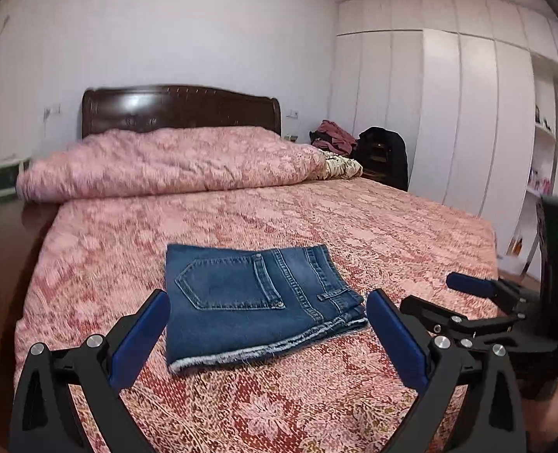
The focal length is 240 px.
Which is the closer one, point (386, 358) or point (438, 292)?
point (386, 358)

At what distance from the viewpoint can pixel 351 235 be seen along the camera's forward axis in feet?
2.105

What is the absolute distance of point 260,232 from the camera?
0.589 metres

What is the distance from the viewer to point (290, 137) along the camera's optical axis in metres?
2.518

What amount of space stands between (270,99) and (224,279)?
224.8 centimetres

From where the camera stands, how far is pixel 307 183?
120.8 cm

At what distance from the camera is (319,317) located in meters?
0.293

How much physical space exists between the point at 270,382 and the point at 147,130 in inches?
72.51

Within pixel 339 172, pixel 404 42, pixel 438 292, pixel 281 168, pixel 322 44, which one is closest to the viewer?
pixel 438 292

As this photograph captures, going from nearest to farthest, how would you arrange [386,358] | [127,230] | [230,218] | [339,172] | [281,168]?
[386,358] < [127,230] < [230,218] < [281,168] < [339,172]

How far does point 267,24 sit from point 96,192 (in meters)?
2.369

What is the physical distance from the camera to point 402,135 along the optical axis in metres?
2.127

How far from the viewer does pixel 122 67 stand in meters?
1.242

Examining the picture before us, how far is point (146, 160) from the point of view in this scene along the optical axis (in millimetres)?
908

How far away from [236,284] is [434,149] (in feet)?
7.695

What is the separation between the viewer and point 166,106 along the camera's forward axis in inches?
60.93

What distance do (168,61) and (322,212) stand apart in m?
1.805

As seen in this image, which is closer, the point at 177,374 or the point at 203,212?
the point at 177,374

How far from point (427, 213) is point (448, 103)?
1.549m

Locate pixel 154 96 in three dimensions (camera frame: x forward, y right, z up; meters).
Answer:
(1.471, -0.951, 1.014)

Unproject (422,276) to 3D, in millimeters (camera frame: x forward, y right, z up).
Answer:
(462, 325, -113)

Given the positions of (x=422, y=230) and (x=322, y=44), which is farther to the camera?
(x=322, y=44)

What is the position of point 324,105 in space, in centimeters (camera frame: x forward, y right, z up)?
(270.6, 58.9, 152.1)
